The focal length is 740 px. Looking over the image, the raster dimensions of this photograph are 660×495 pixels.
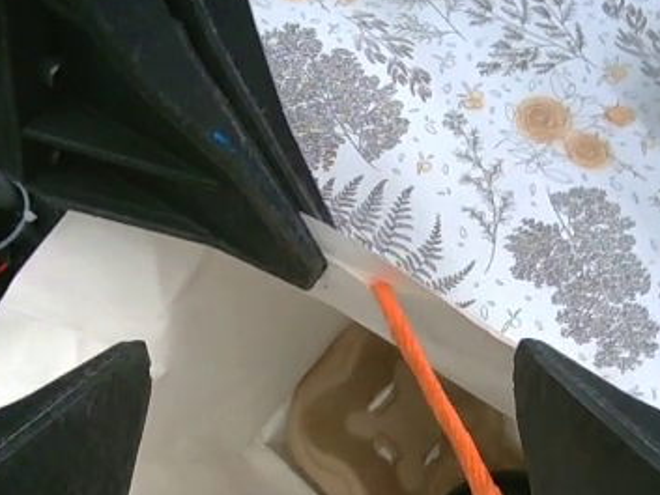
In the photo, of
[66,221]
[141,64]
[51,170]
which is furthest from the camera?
[66,221]

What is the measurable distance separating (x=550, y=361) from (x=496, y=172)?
0.407m

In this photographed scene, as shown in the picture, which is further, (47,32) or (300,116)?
(300,116)

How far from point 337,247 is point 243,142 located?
3.8cm

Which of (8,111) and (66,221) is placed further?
(66,221)

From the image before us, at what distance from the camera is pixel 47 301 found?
8.56 inches

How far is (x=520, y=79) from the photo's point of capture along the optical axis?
554 millimetres

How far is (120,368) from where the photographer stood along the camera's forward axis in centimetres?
13.2

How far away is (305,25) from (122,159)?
45.8 centimetres

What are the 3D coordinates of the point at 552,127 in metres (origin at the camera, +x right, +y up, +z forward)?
(0.162, 0.087, 0.533)

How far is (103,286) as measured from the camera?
8.75 inches

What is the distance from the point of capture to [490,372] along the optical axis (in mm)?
190

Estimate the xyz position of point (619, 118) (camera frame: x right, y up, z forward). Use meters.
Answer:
(0.210, 0.093, 0.530)

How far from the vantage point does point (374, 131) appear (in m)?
0.549

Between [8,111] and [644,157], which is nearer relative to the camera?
[8,111]

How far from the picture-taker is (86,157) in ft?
0.626

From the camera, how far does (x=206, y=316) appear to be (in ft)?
0.833

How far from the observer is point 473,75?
561 mm

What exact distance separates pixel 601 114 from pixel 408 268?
18.5 cm

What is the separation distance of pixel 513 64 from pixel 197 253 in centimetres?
40.1

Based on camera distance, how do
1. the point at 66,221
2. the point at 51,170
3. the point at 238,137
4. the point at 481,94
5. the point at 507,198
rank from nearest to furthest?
1. the point at 238,137
2. the point at 51,170
3. the point at 66,221
4. the point at 507,198
5. the point at 481,94

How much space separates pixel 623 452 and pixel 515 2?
21.77 inches

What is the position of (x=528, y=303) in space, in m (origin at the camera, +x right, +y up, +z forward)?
(0.129, -0.037, 0.478)
